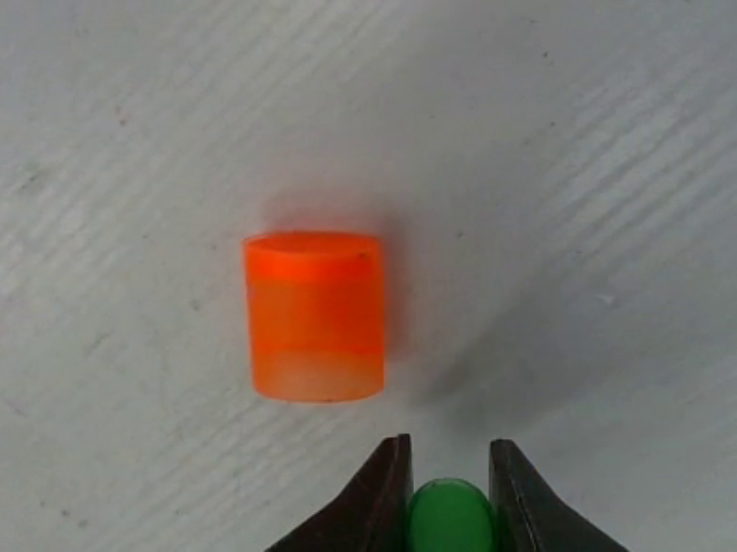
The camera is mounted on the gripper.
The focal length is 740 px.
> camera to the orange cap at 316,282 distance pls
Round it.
The camera sees the orange cap at 316,282 at a depth of 0.14m.
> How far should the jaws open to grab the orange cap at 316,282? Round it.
The width across the orange cap at 316,282 works out to 0.03m.
